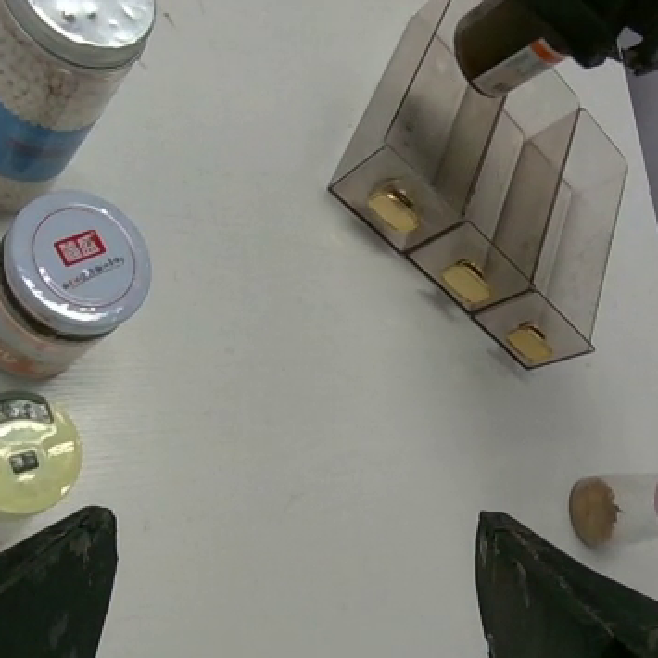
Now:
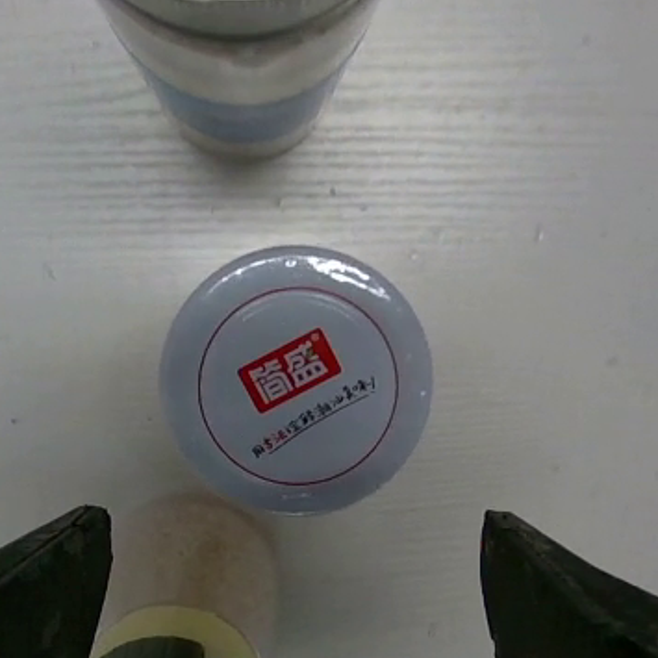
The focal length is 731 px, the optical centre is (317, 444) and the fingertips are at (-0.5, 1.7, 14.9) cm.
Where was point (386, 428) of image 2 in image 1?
[129, 286]
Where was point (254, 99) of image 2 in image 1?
[57, 124]
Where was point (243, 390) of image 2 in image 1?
[57, 254]
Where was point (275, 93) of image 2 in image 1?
[68, 122]
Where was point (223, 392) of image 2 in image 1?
[46, 253]
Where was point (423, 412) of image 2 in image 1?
[148, 280]
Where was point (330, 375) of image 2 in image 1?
[101, 252]
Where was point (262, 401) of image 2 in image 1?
[66, 260]
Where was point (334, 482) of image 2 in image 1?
[105, 308]
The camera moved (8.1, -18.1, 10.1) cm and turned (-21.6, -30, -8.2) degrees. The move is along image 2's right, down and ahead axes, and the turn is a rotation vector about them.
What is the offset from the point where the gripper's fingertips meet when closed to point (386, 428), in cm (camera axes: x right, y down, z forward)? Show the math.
Match in image 1: (129, 286)
Lens distortion: small
Without the rotation = (129, 286) rotated by (21.6, 30, 8.2) degrees = (580, -57)
Shift in y = -57 − 428 = -485 px
Pixels from centre = -57 − 444 = -501 px
Depth = (focal length × move down − pixels from centre × move ahead) / shift = (731 × (-18.1) − (-501) × 10.1) / (-485) = (-13231.1 − (-5060.1)) / (-485) = -8171 / (-485) = 16.8 cm
Right of the camera = (x − centre x) × depth / focal length = (386 − 317) × 16.8 / 731 = 1.6 cm
Down from the camera = (y − centre y) × depth / focal length = (428 − 444) × 16.8 / 731 = -0.4 cm
From the fingertips = (right, down, depth) − fingertips = (1.6, -0.4, 16.8) − (-0.5, 1.7, 14.9) = (2.1, -2.1, 1.9) cm
Between the fingers? no
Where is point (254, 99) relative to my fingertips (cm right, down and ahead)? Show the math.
Match in image 1: (57, 124)
Lens distortion: small
Without the rotation = (57, 124) rotated by (21.6, 30, 8.2) degrees = (523, -291)
Shift in y = -291 − 99 = -390 px
Pixels from centre = -291 − 444 = -735 px
Depth = (focal length × move down − pixels from centre × move ahead) / shift = (731 × (-18.1) − (-735) × 10.1) / (-390) = (-13231.1 − (-7423.5)) / (-390) = -5807.6 / (-390) = 14.9 cm
Right of the camera = (x − centre x) × depth / focal length = (254 − 317) × 14.9 / 731 = -1.3 cm
Down from the camera = (y − centre y) × depth / focal length = (99 − 444) × 14.9 / 731 = -7.0 cm
From the fingertips = (right, down, depth) − fingertips = (-1.3, -7.0, 14.9) − (-0.5, 1.7, 14.9) = (-0.8, -8.7, 0.0) cm
Between the fingers? no
